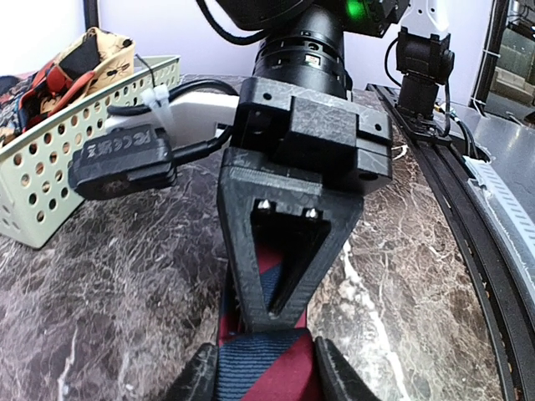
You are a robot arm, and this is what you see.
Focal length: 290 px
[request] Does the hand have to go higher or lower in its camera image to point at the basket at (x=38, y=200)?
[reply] up
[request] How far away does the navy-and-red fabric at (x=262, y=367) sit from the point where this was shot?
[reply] 3.2 inches
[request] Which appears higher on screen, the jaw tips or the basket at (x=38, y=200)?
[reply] the basket at (x=38, y=200)
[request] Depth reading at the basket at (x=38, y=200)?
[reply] 6.2 inches
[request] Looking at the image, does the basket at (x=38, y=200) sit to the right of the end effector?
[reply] no
